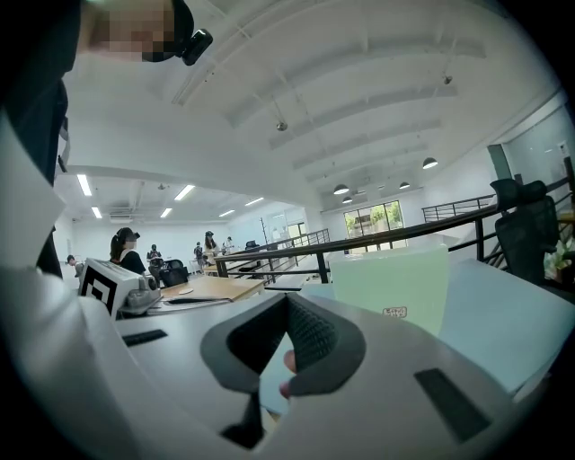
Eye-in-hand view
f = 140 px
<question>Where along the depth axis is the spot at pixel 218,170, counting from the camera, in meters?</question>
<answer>Close to 2.08 m.</answer>
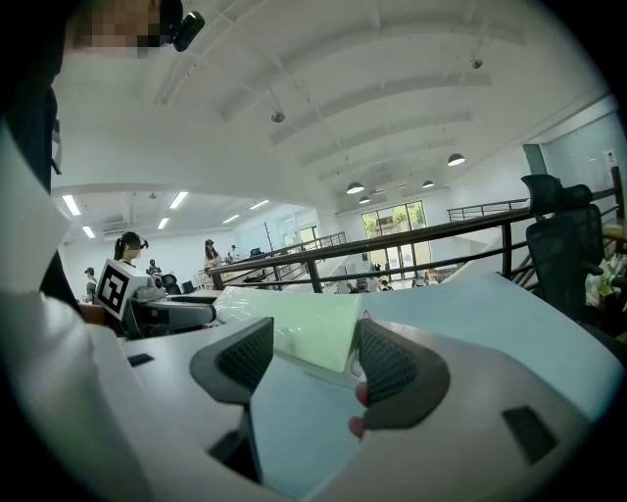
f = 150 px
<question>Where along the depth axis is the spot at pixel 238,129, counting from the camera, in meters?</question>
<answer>Close to 2.36 m.</answer>
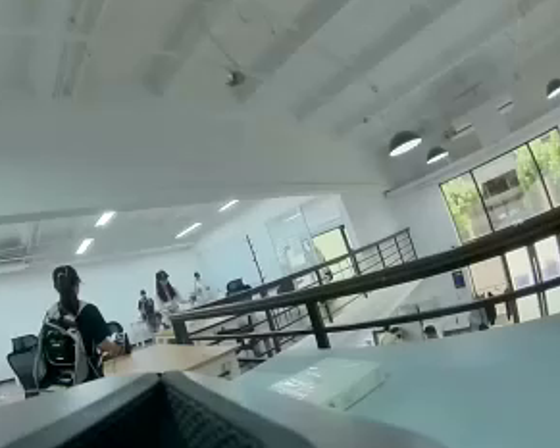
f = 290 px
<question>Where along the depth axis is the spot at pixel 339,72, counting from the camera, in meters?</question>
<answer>Close to 4.84 m.</answer>
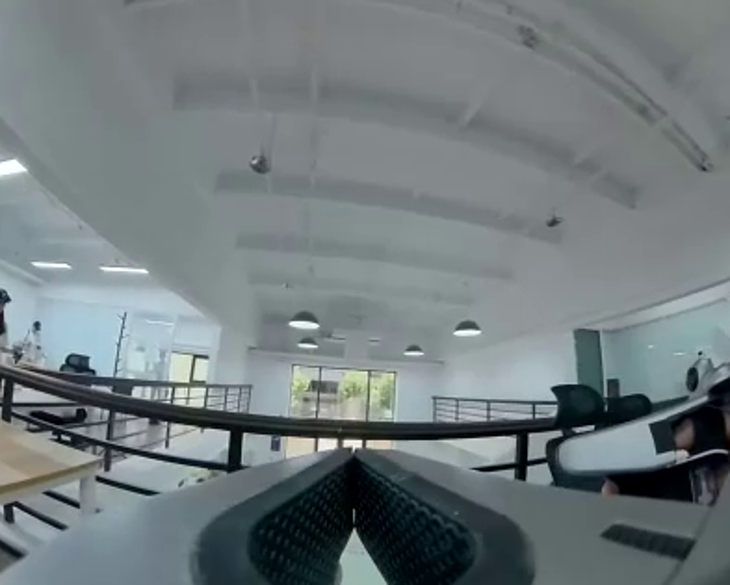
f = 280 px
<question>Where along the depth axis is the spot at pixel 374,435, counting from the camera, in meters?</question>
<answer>Close to 1.16 m.</answer>
